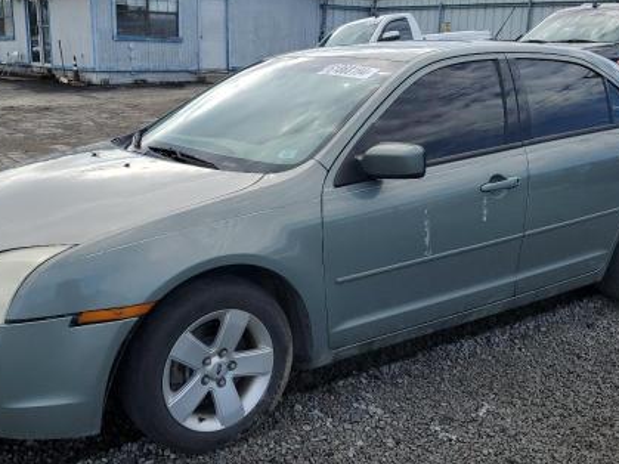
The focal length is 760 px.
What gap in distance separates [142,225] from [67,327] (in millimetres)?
457

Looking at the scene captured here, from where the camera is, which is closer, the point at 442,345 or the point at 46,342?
the point at 46,342

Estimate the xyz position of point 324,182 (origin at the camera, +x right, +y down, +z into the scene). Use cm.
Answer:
(6, -21, 320)

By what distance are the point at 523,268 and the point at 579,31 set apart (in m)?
8.95

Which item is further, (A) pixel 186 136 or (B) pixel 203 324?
(A) pixel 186 136

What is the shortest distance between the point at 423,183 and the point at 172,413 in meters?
1.52

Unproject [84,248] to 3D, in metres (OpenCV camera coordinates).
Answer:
(-0.79, 0.06, 2.66)

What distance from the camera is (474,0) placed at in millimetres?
24389

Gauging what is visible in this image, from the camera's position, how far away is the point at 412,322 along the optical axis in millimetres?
3581

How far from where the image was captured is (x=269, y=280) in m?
3.15

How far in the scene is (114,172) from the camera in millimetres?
3383

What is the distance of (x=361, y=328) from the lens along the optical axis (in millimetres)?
3387

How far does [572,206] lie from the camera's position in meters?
4.13

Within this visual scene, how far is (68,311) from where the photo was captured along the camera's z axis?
259 centimetres

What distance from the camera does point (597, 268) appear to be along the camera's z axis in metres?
4.44

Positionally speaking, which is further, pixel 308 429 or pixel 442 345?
pixel 442 345

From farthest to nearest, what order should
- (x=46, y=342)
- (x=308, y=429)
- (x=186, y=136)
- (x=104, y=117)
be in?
(x=104, y=117)
(x=186, y=136)
(x=308, y=429)
(x=46, y=342)

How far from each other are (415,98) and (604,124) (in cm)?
140

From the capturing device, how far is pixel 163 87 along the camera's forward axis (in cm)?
2211

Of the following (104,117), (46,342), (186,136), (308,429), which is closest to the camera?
(46,342)

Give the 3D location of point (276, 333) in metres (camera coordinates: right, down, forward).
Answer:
(-0.13, 0.42, 3.11)

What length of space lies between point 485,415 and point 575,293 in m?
1.86

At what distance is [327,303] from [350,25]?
38.8 ft
